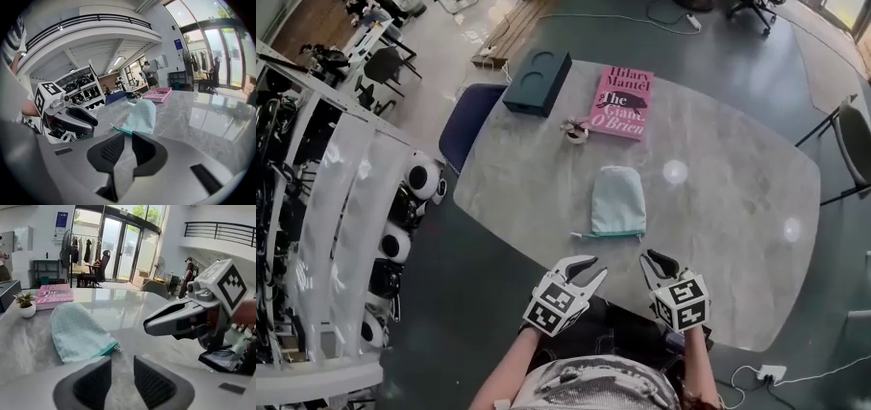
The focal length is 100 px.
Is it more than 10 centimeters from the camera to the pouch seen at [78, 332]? Yes
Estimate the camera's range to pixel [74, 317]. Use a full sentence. The camera is separated from pixel [74, 317] by 25 centimeters.
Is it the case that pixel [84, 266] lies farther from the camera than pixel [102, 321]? Yes
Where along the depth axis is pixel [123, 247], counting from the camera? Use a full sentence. Pixel [123, 247] is at a depth of 334 centimeters.
